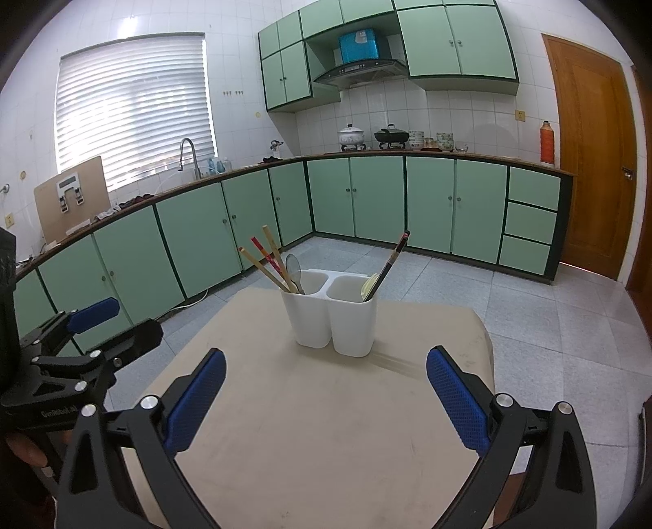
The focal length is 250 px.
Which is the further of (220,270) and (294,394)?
(220,270)

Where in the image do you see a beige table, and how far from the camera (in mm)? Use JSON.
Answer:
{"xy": [318, 427], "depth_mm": 293}

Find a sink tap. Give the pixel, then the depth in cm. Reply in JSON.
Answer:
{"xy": [196, 167], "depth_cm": 170.0}

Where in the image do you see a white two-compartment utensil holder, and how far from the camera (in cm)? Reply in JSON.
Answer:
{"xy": [332, 318], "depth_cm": 37.3}

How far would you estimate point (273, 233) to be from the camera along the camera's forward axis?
1984 millimetres

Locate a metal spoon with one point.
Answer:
(294, 271)

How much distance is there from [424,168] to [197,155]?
183.2 centimetres

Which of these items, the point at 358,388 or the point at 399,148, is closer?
the point at 358,388

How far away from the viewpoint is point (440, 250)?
170.8 cm

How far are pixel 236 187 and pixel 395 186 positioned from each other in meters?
1.14

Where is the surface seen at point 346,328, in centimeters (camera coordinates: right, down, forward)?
(3.0, 7.7, 37.3)

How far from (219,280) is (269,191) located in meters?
0.79

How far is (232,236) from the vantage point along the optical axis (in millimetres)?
1671

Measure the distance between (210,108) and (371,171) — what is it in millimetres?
1569

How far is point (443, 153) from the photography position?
135.2 cm

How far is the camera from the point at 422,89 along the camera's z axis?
158.2 cm

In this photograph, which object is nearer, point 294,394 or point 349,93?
point 294,394

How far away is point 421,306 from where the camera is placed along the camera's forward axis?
0.50 meters

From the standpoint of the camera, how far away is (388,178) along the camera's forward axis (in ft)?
5.58

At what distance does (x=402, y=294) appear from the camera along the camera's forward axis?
4.640ft

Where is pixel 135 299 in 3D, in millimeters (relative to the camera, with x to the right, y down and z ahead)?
(-1179, 136, 1213)
